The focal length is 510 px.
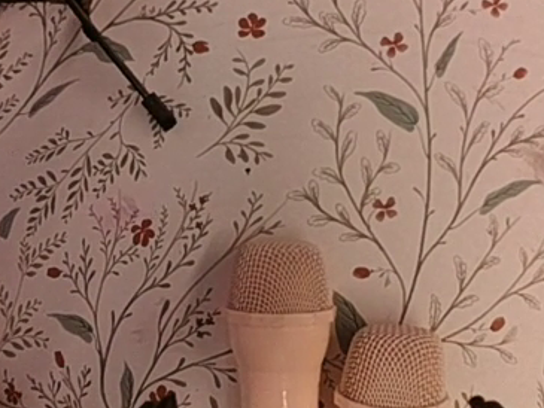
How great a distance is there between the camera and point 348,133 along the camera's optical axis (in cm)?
25.2

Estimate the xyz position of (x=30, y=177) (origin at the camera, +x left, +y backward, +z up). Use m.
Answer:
(0.149, -0.291, 0.014)

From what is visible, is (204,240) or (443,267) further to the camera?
(204,240)

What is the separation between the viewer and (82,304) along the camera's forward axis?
0.27m

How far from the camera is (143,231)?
0.27 m

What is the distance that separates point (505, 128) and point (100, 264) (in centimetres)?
22.8

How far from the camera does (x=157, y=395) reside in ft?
0.84

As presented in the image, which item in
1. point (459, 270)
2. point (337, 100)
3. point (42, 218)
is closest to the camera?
point (459, 270)

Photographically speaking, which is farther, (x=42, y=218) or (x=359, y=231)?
(x=42, y=218)

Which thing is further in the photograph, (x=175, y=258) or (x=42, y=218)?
(x=42, y=218)

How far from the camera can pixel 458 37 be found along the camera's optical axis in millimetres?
246

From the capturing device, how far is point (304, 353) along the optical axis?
0.20m

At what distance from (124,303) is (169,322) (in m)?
0.03

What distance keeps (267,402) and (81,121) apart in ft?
0.63

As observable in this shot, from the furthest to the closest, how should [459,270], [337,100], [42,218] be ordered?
[42,218], [337,100], [459,270]

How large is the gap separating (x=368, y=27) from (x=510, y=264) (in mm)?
143

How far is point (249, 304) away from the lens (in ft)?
0.67

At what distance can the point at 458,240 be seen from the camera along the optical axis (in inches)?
9.18

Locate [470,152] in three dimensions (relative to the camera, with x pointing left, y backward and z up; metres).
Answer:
(-0.098, -0.237, 0.025)

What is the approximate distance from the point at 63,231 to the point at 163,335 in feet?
0.28

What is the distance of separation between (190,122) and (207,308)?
0.10 m

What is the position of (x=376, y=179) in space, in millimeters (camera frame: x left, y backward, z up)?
(-51, -246, 12)

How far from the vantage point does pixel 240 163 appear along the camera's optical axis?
26.2 centimetres
